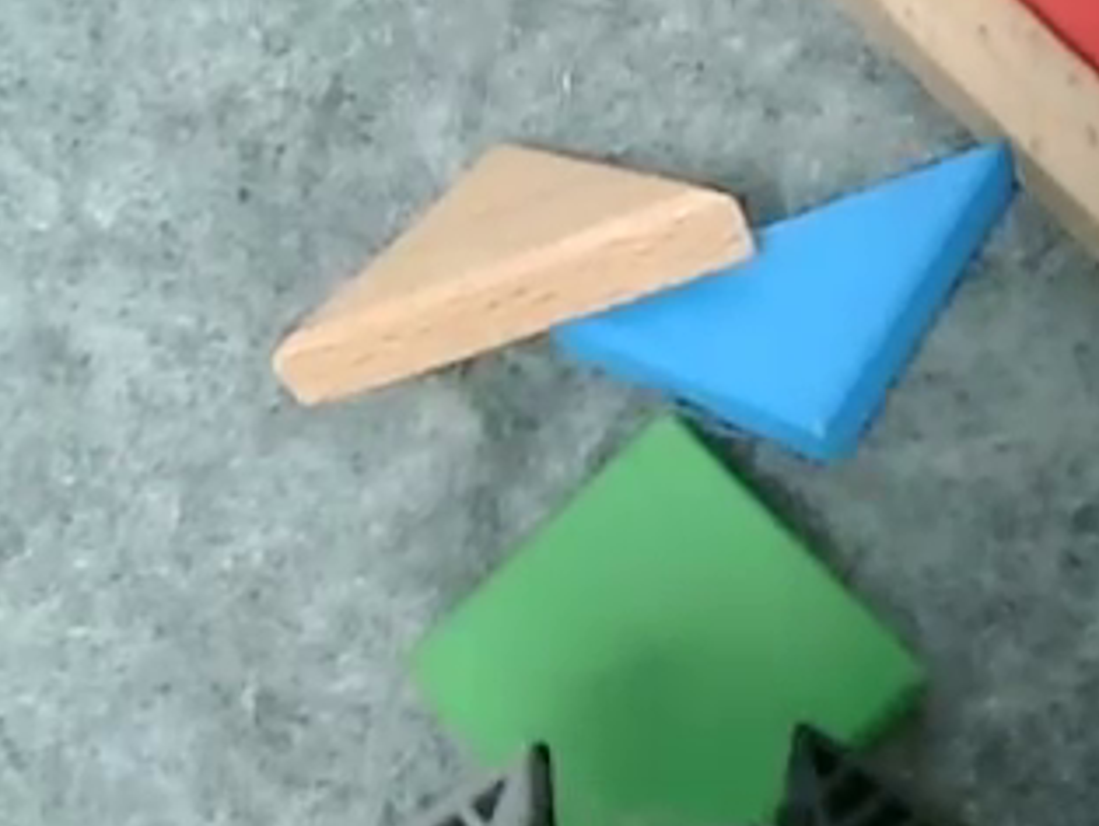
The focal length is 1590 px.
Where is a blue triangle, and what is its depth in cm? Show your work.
Position in the image: (806, 302)
Opposite edges: (770, 224), (868, 426)
Size in the image = √((868 − 770)² + (426 − 224)²) = 225 px
Real size ≈ 2.0 cm
Distance = focal length × real size / size in the image = 1590 × 2.0 / 225 = 14.1 cm
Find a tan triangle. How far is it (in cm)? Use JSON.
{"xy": [516, 267], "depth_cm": 13.6}
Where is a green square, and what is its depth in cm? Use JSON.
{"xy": [670, 642], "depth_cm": 13.4}
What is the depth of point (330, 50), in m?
0.160
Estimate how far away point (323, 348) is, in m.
0.141
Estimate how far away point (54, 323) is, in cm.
16.2
